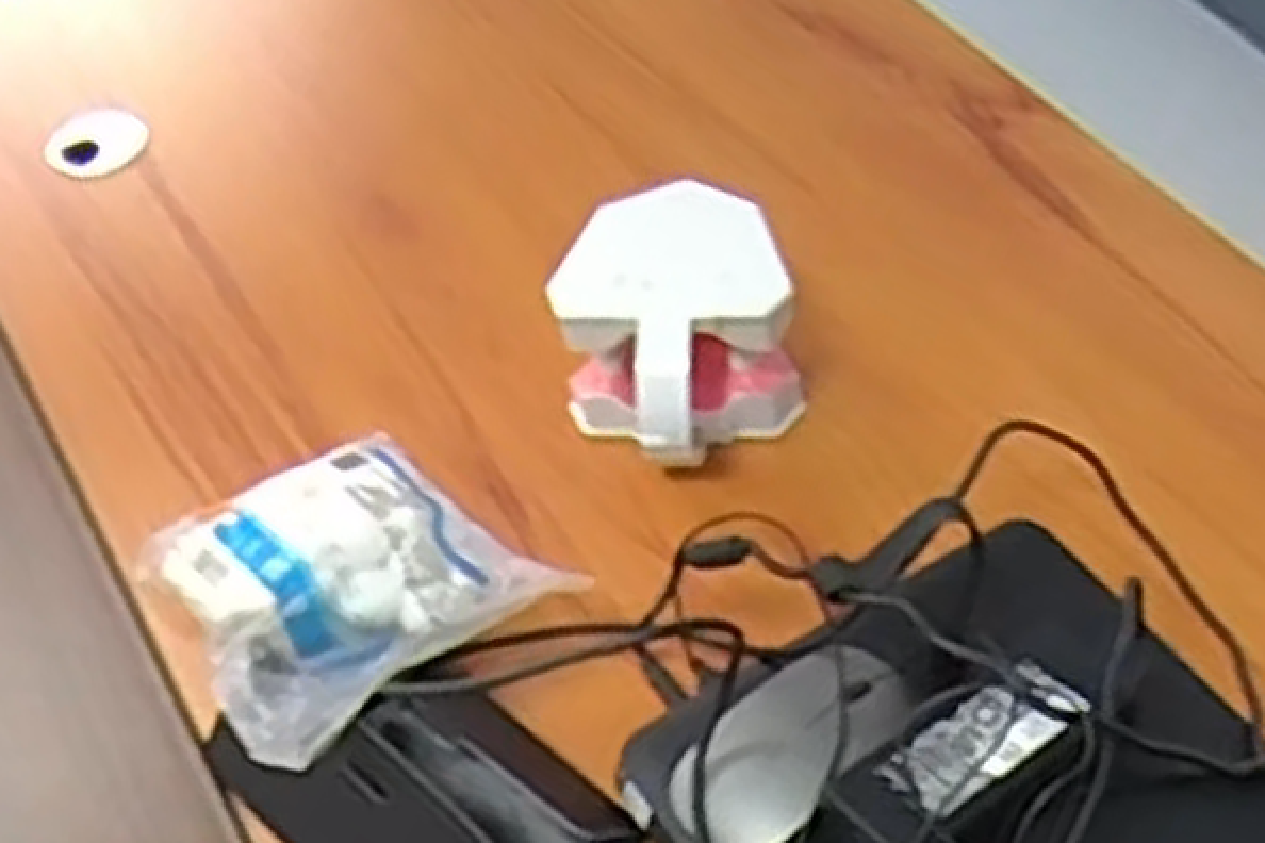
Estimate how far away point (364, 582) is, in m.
0.706
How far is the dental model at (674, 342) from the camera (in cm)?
83.0
